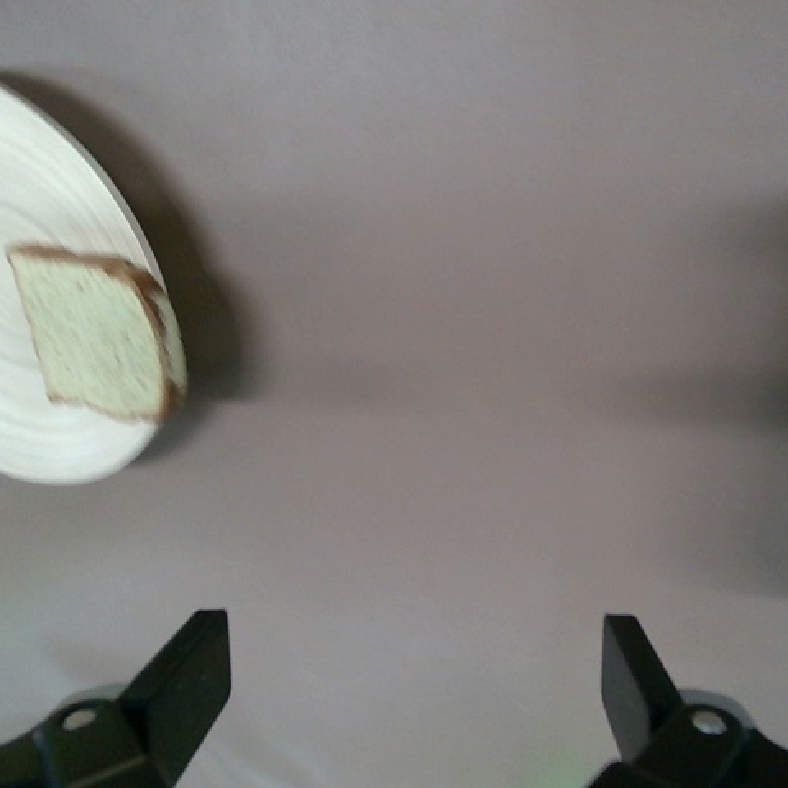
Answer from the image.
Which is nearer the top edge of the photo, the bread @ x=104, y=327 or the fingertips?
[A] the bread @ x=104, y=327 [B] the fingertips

A

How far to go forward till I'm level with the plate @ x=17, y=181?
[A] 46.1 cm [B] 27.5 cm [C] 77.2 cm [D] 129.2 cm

B

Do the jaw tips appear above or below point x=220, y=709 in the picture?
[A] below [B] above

B

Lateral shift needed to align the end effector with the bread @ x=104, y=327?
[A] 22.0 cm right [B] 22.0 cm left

B

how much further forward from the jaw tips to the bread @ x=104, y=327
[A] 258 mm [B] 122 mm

A

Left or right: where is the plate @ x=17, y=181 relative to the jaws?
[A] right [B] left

B

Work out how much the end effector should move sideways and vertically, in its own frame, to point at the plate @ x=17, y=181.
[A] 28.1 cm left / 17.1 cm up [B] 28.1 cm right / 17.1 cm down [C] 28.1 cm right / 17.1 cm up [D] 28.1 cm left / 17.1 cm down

A

